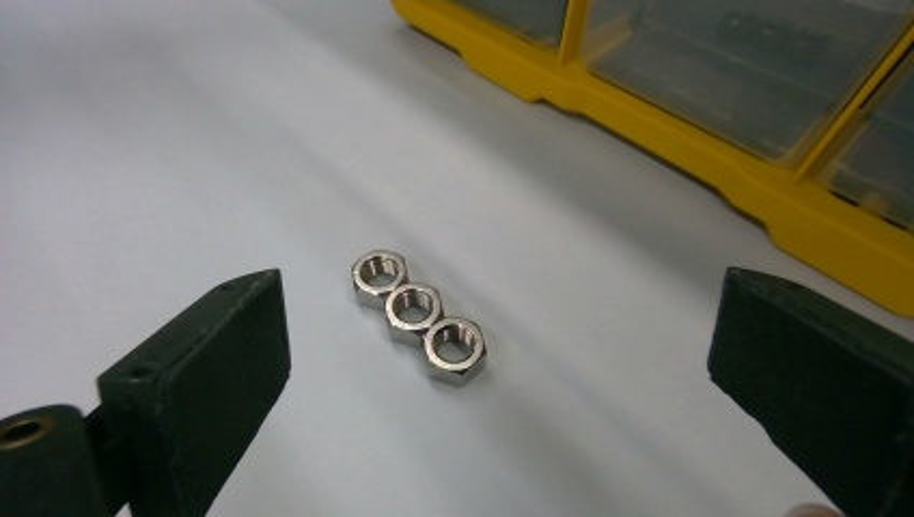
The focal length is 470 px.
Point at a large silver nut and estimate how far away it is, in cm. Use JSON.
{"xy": [455, 330], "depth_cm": 16.9}
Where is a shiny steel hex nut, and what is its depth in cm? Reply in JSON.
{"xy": [414, 298], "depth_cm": 17.9}
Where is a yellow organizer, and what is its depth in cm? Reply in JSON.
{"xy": [757, 89], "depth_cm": 18.4}
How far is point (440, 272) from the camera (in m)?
0.191
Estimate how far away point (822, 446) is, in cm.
7.2
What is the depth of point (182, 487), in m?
0.060
